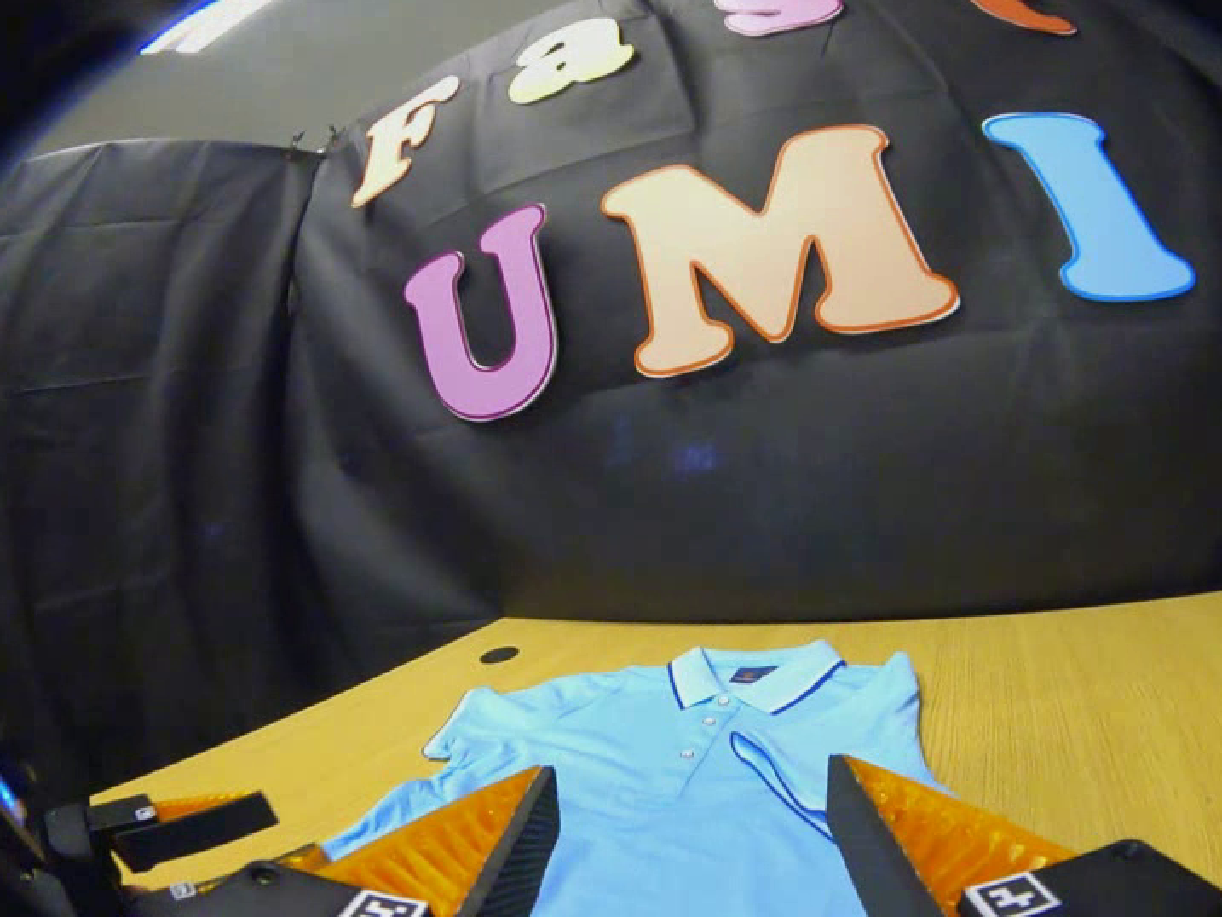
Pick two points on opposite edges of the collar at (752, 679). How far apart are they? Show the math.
Actual span ≈ 14.7 cm
Opposite edges: (673, 685), (831, 674)
Apparent span = √((831 - 673)² + (685 - 674)²) = 158 px
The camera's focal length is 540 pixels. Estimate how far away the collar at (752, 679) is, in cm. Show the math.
Depth = focal length × actual span / apparent span = 540 × 14.7 / 158 = 50.2 cm
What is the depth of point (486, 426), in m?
0.695
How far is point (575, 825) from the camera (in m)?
0.314
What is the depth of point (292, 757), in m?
0.413
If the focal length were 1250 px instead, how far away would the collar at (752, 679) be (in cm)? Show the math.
Depth = focal length × actual span / apparent span = 1250 × 14.7 / 158 = 116.3 cm
